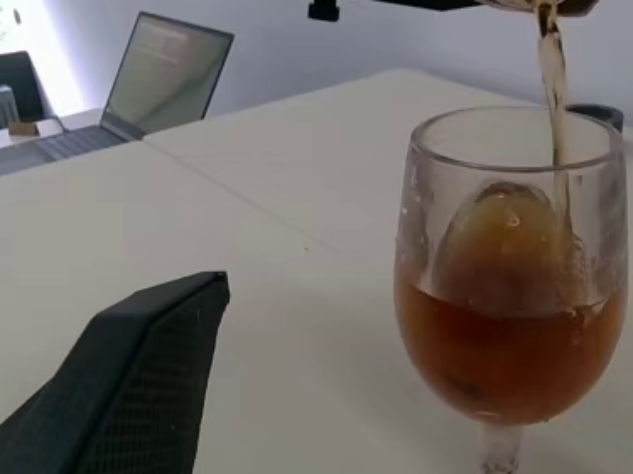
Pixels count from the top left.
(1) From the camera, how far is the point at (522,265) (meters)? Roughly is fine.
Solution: 0.16 m.
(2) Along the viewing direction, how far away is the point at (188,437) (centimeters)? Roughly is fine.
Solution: 9 cm.
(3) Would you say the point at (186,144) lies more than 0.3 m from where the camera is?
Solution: Yes.
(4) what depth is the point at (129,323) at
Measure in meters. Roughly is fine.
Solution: 0.08 m.
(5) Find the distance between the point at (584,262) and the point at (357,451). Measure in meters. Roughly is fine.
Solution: 0.18 m.
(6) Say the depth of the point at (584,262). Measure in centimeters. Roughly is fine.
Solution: 16 cm.
